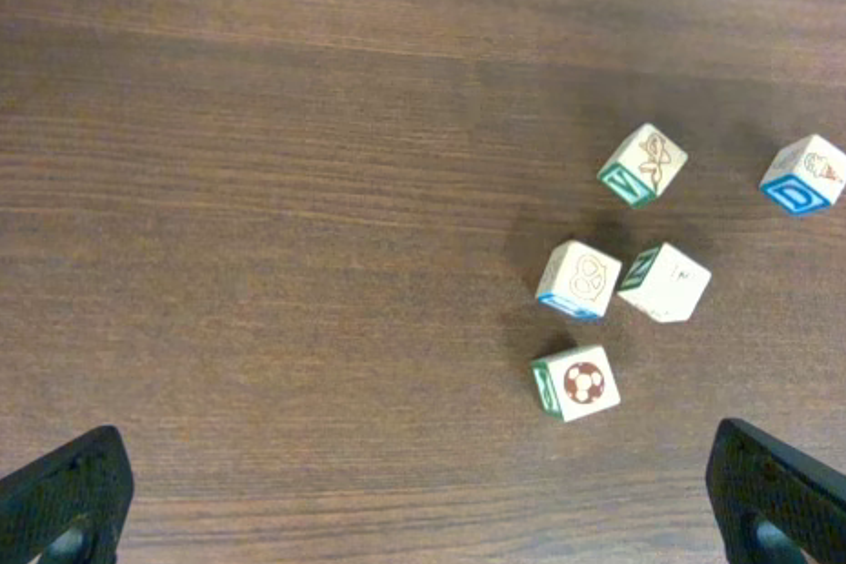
What lateral offset separates the blue-edged block seen at (788, 190) from the gripper's fingertips?
right: 0.213 m
How far from the camera would you say the blue-edged block seen at (788, 190) is?
0.342 m
